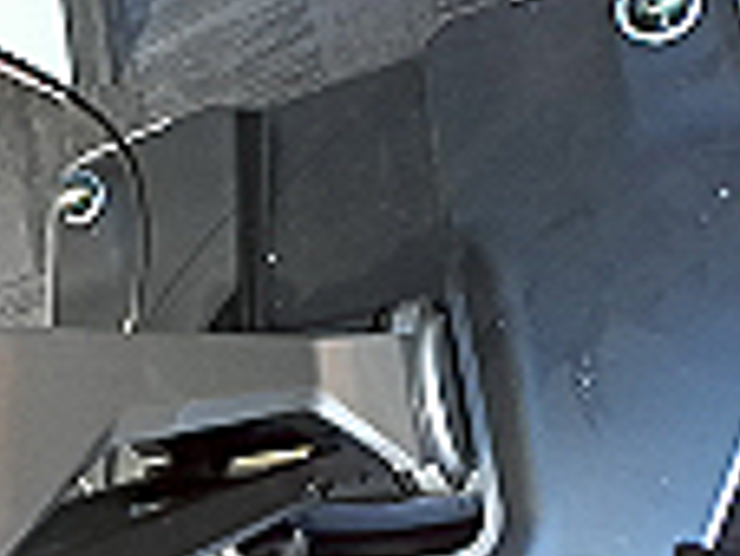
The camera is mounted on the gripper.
**Question:** How far is pixel [304, 212] from me, looking through this camera? A rough figure will do. Tell me briefly.
**Answer:** 53 cm or so.

**Question:** How much is the distance from pixel [232, 271] to pixel [717, 22]? A rough figure will do. Tell me briefly.
**Answer:** 42 cm or so.

**Question:** Pixel [363, 179] and pixel [586, 75]: which of them is farther from the lens? Tell me briefly.
**Answer:** Farther: pixel [363, 179]

**Question:** How far is pixel [232, 271] from me, looking through this camera? A rough figure will do. Tell me briefly.
**Answer:** Roughly 50 cm from the viewpoint.

**Question:** How far into the scene is pixel [717, 22], counting from the camera? A rough figure will do. Tell me briefly.
**Answer:** The depth is 39 cm.

**Question:** Give an estimate of the distance between pixel [363, 179] and pixel [448, 349]. A rough figure will do. Tell me briefly.
**Answer:** roughly 20 cm

